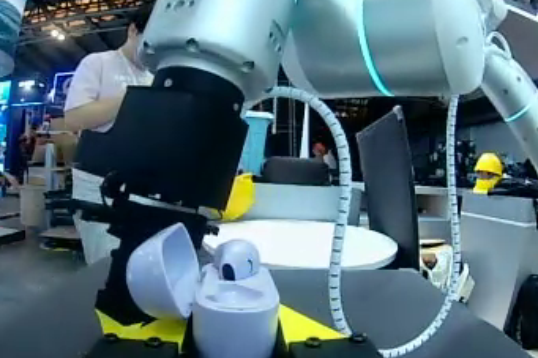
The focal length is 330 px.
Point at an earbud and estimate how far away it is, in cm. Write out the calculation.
Location: (237, 257)
Endpoints: (213, 260), (259, 260)
Span in the image = 259 - 213 = 46 px
True span ≈ 1.4 cm
Depth = focal length × true span / span in the image = 330 × 1.4 / 46 = 10.0 cm
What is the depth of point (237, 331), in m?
0.09
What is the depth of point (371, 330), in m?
0.38
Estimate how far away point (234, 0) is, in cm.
17.6
